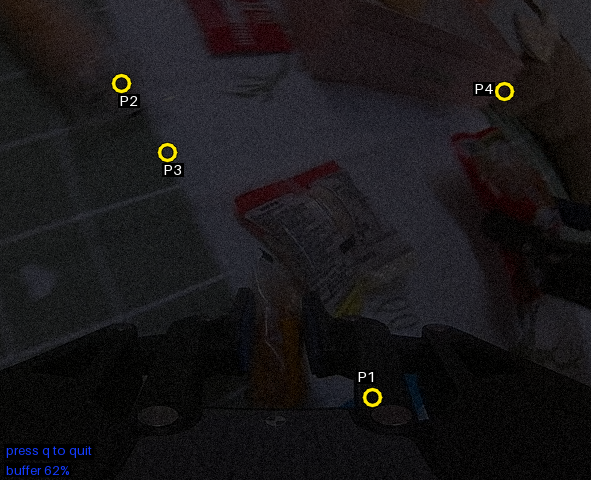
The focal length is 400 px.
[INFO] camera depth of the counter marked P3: 0.185 meters
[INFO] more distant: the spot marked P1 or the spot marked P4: The spot marked P4
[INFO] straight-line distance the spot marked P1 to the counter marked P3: 0.157 meters
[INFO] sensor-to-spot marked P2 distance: 0.175 meters
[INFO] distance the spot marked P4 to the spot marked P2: 0.353 meters
